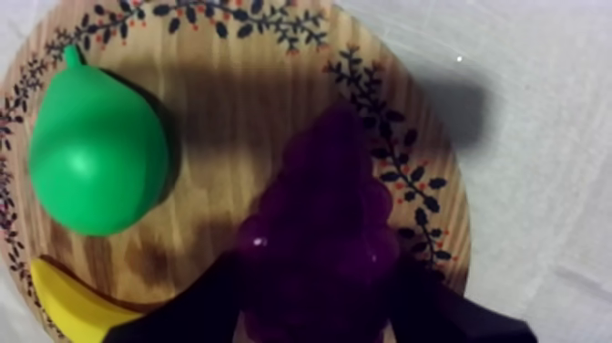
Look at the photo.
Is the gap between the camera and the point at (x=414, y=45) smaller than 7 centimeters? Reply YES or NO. NO
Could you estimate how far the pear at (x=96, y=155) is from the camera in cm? 11.8 centimeters
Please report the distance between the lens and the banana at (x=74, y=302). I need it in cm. 18.6 centimeters
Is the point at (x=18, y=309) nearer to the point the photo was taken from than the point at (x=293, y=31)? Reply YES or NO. NO
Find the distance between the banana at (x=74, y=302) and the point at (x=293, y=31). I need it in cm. 21.4 centimeters
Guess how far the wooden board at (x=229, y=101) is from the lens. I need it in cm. 16.1 centimeters
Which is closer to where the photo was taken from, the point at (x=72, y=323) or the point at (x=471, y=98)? the point at (x=471, y=98)
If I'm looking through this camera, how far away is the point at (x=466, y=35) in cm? 14.4 centimeters
